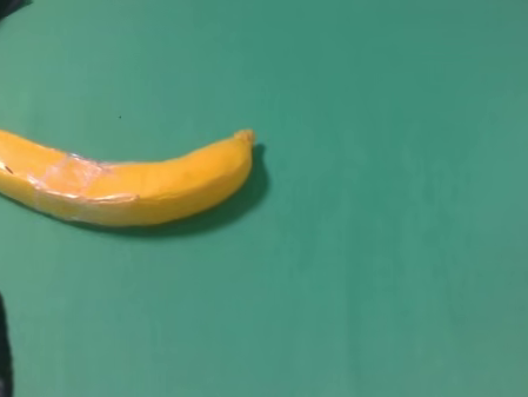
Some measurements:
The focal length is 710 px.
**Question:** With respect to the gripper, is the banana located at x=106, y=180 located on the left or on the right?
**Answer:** left

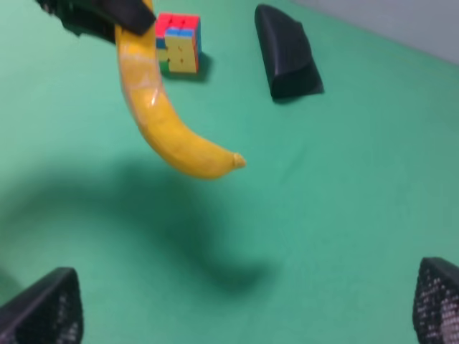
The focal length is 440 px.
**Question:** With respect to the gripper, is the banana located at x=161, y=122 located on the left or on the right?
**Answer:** left

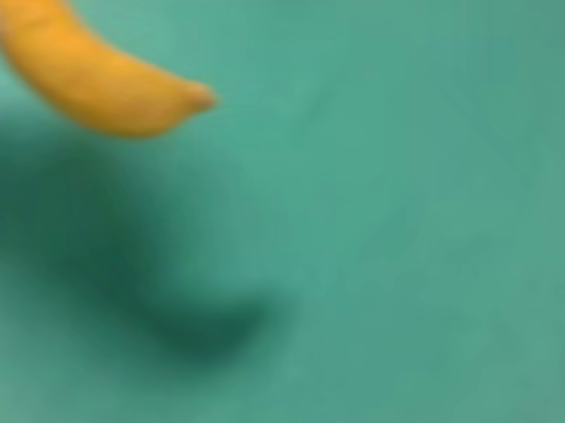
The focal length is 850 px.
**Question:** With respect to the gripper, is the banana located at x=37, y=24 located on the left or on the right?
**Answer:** left

